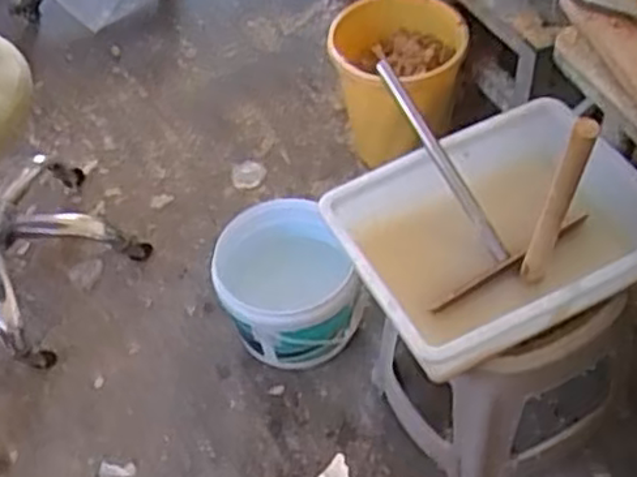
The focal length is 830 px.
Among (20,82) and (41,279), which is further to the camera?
(41,279)

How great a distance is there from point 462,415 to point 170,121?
39.42 inches

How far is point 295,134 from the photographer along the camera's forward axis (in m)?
1.648

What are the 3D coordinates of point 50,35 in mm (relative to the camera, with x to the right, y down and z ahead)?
(-657, -497, 2028)

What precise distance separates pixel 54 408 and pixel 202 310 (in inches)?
11.48

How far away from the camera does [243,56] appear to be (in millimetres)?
1823

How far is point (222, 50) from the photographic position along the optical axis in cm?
186.5

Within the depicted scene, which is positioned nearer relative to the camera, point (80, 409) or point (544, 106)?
point (544, 106)

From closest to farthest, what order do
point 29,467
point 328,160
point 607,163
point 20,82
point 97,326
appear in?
point 607,163
point 20,82
point 29,467
point 97,326
point 328,160

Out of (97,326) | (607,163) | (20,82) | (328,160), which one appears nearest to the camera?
(607,163)

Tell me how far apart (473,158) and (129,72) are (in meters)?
1.067

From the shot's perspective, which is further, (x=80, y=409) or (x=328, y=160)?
(x=328, y=160)

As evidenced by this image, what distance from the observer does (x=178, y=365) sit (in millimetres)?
1392

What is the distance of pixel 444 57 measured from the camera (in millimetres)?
1379

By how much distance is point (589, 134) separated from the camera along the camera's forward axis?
2.446 ft

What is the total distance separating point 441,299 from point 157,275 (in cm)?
65.7

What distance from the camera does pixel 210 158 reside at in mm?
1670

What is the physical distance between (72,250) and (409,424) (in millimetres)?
736

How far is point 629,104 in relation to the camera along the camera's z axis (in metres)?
0.878

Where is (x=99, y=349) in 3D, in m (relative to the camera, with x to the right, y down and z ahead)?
(-0.374, 0.191, 1.419)

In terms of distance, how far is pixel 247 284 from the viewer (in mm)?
1264

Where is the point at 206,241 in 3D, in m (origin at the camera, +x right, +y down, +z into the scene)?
(-0.208, 0.006, 1.544)

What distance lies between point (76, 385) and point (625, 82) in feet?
3.204
